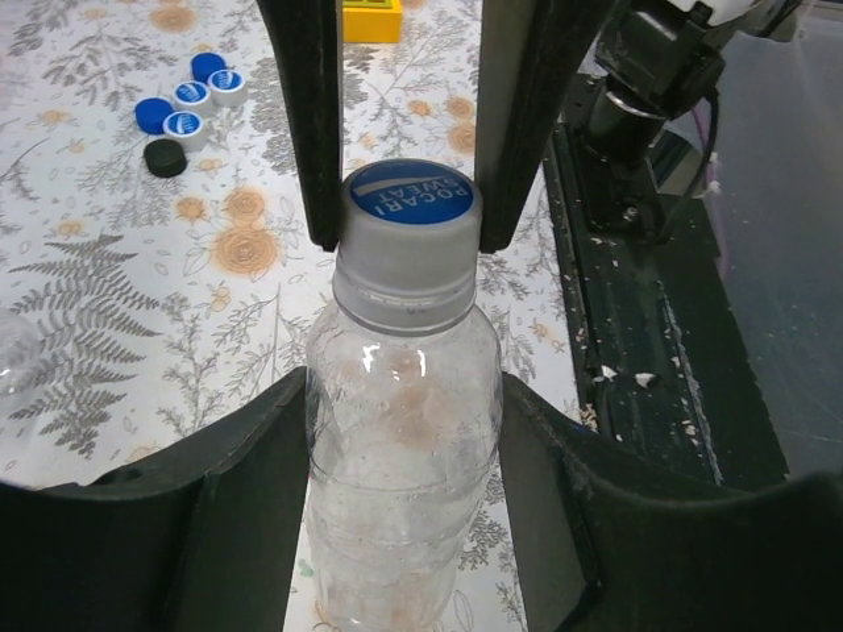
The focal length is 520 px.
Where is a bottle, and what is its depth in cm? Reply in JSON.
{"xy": [402, 348], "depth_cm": 11.3}
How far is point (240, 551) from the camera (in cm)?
8.5
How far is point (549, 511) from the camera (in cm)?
8.8
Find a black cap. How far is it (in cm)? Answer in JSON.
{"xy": [165, 158], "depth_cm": 38.5}
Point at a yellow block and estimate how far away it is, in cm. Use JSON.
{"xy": [364, 25], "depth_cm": 49.0}
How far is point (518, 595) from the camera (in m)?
0.28
